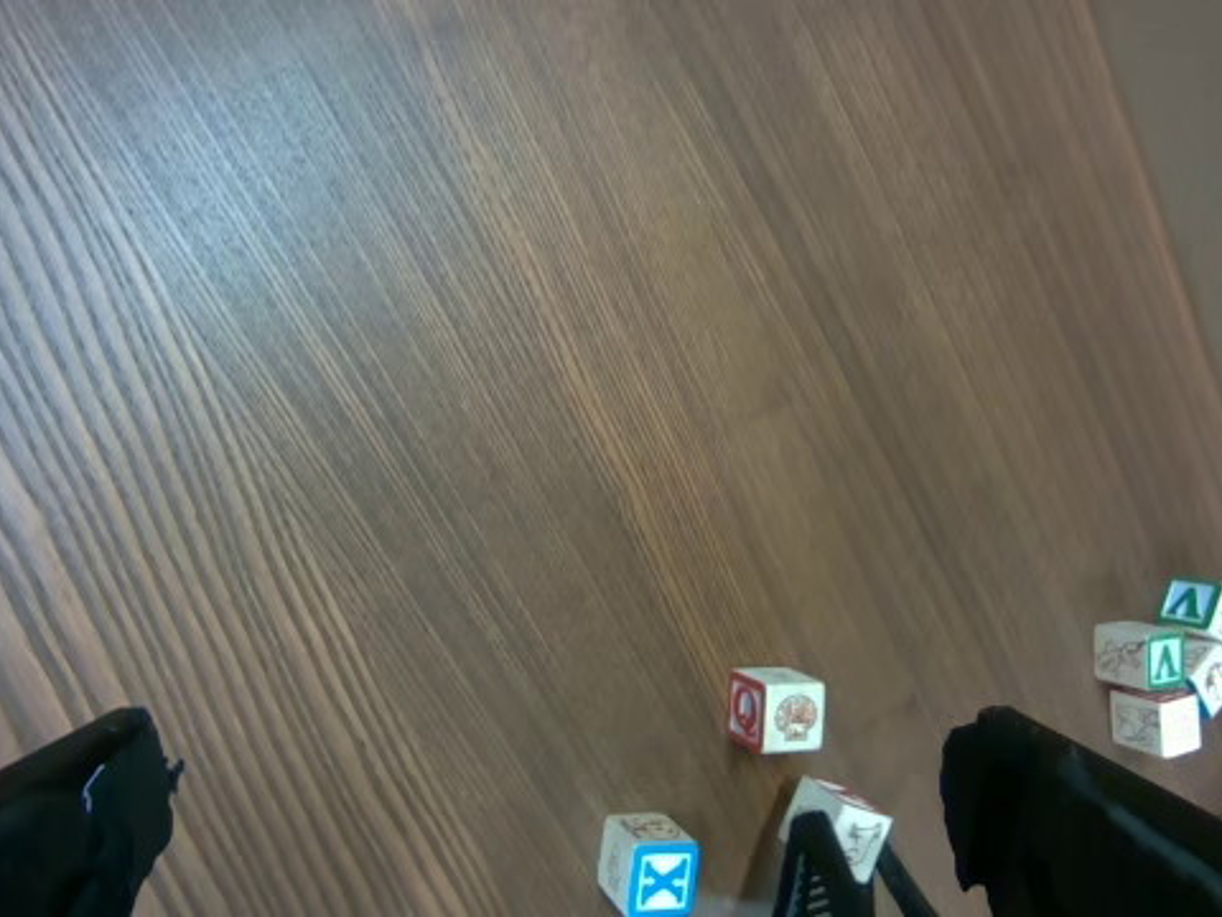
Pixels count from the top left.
<question>A bar sliding in from the left side of the image would reach which one last, the pale cube near (1154, 717) or the blue-faced cube near (650, 862)?</question>
<answer>the pale cube</answer>
<question>If the horse cube near (767, 689) is struck on the side facing away from the pale cube near (1154, 717), which way does it get knocked from the camera's view, left or right?</question>
<answer>right</answer>
